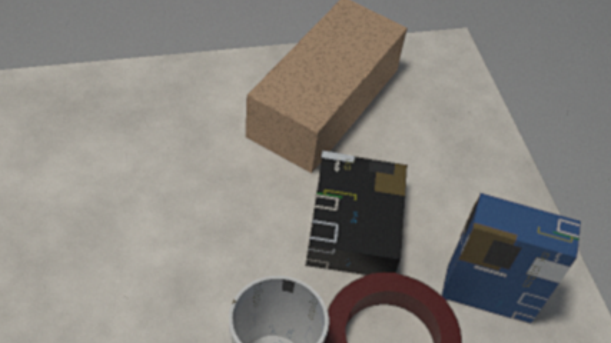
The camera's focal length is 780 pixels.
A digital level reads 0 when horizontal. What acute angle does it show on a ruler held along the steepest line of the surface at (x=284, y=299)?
85°
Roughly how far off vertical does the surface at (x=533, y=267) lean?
0°
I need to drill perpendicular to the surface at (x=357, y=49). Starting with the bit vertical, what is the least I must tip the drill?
0°
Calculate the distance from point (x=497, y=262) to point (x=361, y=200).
5 inches
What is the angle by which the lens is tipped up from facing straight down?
39°
